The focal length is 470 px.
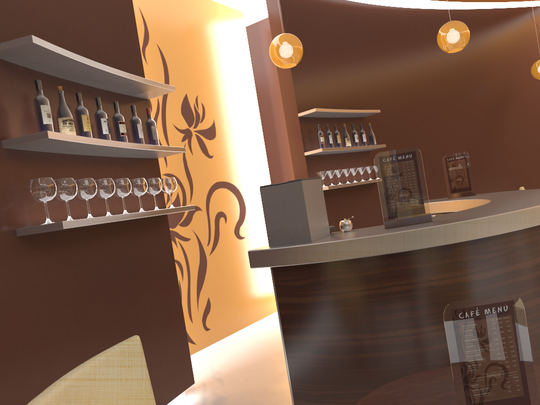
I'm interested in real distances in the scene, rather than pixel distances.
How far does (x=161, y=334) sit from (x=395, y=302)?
1.69m

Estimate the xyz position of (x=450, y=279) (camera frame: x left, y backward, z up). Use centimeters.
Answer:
(-90, -233, -39)

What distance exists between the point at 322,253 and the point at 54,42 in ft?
6.37

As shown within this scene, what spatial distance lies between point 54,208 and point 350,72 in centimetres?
453

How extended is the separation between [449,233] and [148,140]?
6.74ft

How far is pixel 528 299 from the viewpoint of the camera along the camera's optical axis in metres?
2.44

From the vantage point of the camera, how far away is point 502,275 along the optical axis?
2.39 m

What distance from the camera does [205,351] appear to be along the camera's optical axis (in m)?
4.58

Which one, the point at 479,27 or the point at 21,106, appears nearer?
the point at 21,106

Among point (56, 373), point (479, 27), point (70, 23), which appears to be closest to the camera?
point (56, 373)

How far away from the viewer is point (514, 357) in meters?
1.21

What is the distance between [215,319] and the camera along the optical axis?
4870mm

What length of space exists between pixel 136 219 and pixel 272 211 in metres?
1.09

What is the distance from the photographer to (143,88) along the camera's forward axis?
10.4ft

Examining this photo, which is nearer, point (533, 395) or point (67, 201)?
point (533, 395)

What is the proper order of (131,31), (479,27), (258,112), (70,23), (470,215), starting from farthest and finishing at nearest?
1. (479,27)
2. (258,112)
3. (131,31)
4. (70,23)
5. (470,215)

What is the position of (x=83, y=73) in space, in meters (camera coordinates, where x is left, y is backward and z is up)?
(1.07, -2.68, 0.74)

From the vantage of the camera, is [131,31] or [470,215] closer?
[470,215]

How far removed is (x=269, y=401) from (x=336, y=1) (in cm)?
493

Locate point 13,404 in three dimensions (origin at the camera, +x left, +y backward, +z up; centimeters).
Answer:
(110, -202, -87)

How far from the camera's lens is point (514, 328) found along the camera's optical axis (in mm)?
1205

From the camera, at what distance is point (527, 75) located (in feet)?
24.8

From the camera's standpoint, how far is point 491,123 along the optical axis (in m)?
7.29
